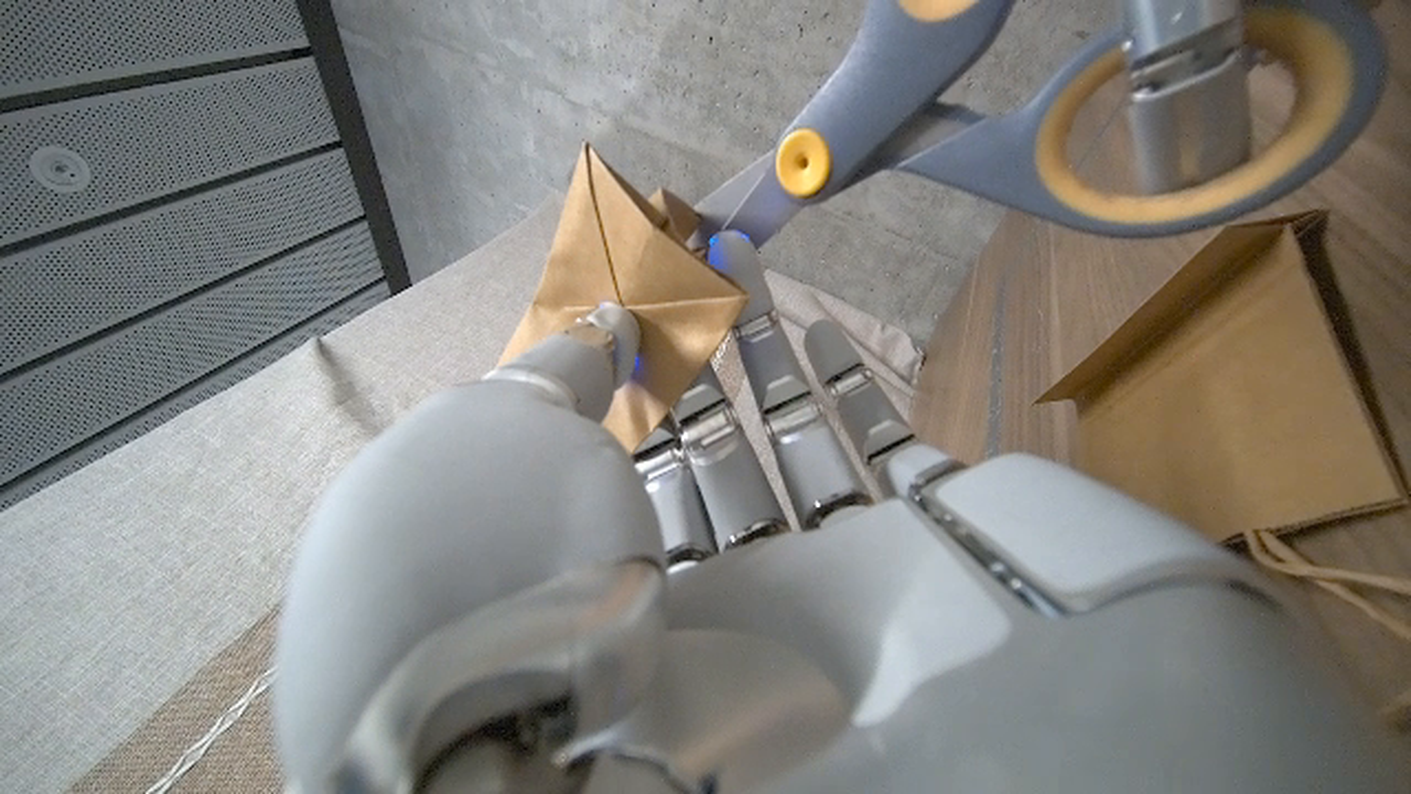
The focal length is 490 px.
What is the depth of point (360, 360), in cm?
69.7
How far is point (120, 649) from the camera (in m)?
0.437
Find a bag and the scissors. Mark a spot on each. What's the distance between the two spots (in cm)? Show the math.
Bag: at (620, 292), depth: about 12.3 cm
Scissors: at (1037, 124), depth: about 11.1 cm
Offset across the image: about 10.1 cm
Depth offset = 12.3 - 11.1 = 1.2 cm
Straight-line distance = sqrt(offset across the image^2 + depth offset^2) = sqrt(10.1^2 + 1.2^2) = 10.2 cm
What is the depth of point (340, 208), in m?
1.371
